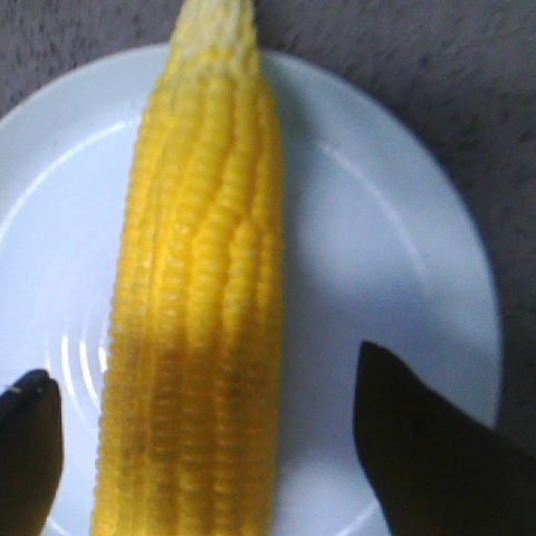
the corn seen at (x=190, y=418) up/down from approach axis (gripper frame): down: 0.3 in
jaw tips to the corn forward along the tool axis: 0.3 in
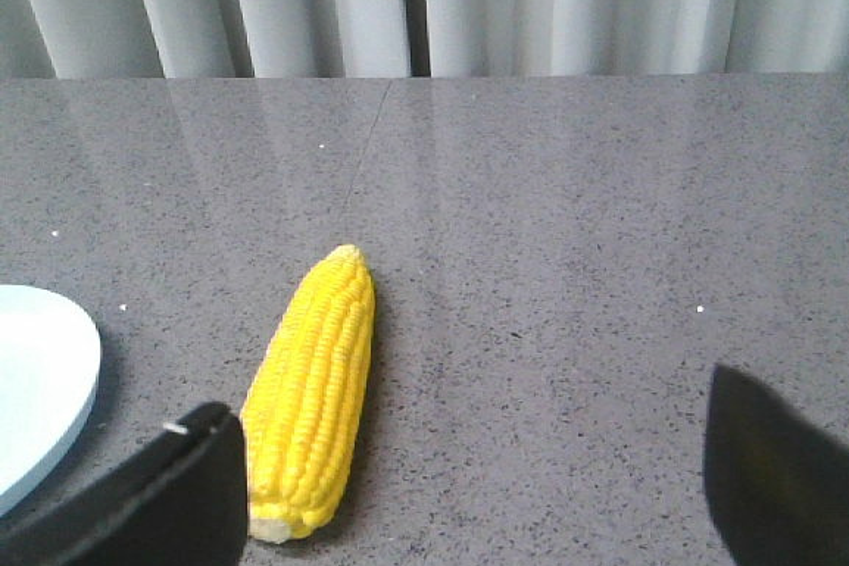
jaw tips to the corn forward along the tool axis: 6.4 in
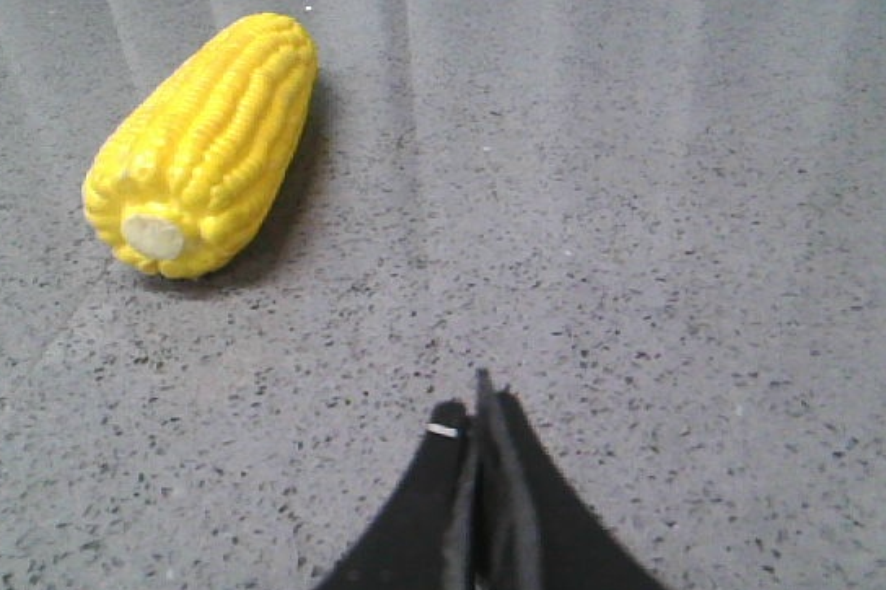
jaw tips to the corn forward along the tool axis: 4.7 in
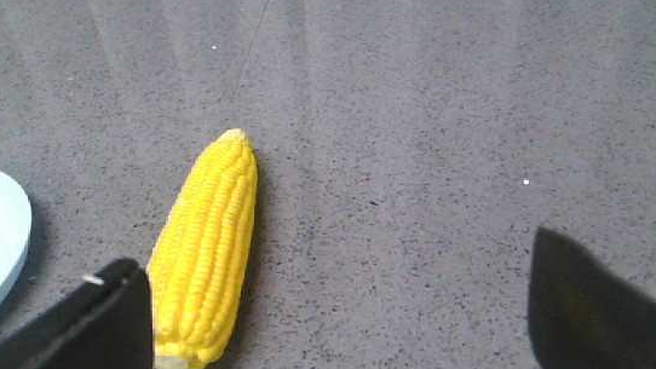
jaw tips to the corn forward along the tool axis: 6.4 in
